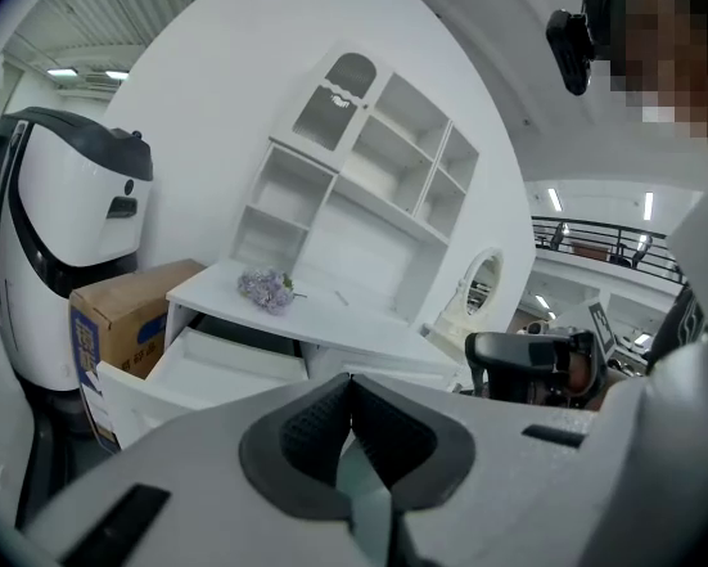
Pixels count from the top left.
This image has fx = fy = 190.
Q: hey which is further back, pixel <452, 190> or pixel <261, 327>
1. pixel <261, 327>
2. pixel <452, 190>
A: 2
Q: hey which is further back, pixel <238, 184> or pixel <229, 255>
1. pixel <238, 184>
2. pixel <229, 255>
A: 1
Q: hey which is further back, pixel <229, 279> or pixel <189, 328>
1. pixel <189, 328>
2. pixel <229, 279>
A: 2
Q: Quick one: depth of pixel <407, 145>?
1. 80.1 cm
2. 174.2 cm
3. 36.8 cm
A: 1
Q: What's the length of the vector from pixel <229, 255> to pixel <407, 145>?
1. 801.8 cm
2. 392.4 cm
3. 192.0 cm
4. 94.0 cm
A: 4
